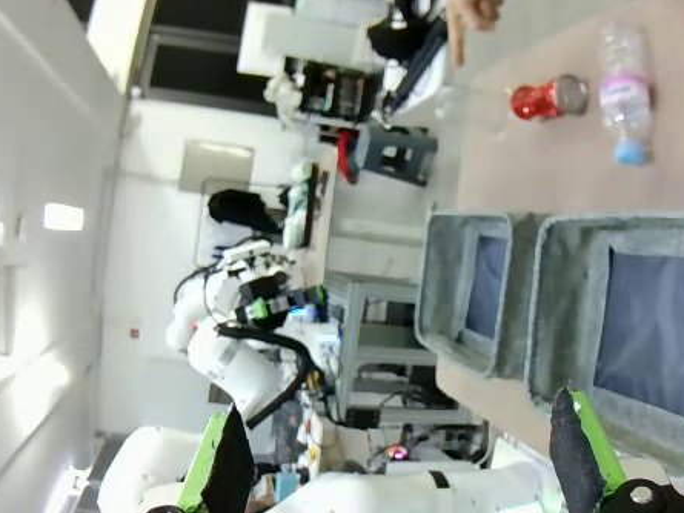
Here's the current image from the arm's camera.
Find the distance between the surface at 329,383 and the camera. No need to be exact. About 230 cm.
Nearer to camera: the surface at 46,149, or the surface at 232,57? the surface at 46,149
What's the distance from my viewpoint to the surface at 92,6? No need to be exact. Roughly 503 cm from the viewpoint.
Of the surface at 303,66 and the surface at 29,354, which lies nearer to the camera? The surface at 29,354 is in front.
